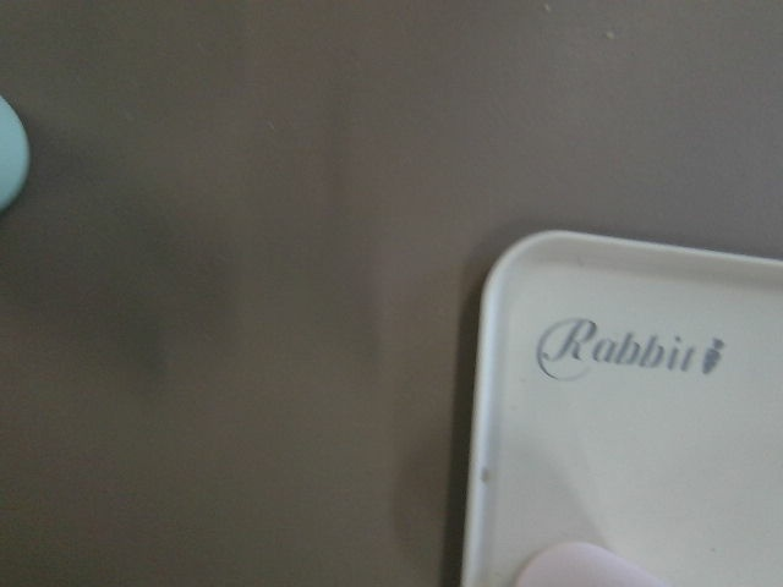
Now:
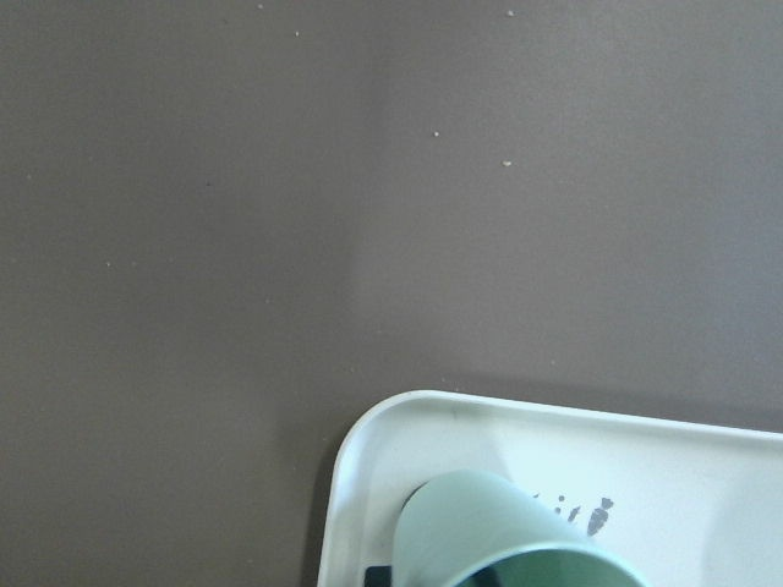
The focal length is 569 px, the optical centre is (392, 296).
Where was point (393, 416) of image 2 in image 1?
[525, 263]
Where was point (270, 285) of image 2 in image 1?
[414, 150]
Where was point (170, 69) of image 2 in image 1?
out of view
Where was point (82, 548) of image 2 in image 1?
[258, 381]
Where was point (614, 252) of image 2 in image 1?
[710, 121]
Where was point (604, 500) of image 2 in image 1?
[712, 341]
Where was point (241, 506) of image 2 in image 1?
[394, 344]
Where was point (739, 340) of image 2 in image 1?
out of view
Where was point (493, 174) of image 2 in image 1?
[602, 53]
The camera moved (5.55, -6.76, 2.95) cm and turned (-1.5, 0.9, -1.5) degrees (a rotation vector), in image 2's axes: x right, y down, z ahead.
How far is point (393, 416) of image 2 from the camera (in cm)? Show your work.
Same point in image 1: (525, 263)
Lens distortion: small
With the camera's turn undone = (525, 263) rotated by (1.5, -0.9, 1.5) degrees = (517, 252)
Disparity in y = 252 - 416 = -164 px
Pixels from centre = 252 - 296 = -44 px
Depth = (focal length × move down - pixels from centre × move ahead) / disparity = (569 × (-6.76) - (-44) × 2.95) / (-164) = (-3846.44 - (-129.8)) / (-164) = -3716.64 / (-164) = 22.7 cm
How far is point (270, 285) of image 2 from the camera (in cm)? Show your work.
Same point in image 1: (414, 150)
Lens distortion: small
With the camera's turn undone = (414, 150) rotated by (1.5, -0.9, 1.5) degrees = (409, 135)
Disparity in y = 135 - 285 = -150 px
Pixels from centre = 135 - 296 = -161 px
Depth = (focal length × move down - pixels from centre × move ahead) / disparity = (569 × (-6.76) - (-161) × 2.95) / (-150) = (-3846.44 - (-474.95)) / (-150) = -3371.49 / (-150) = 22.5 cm
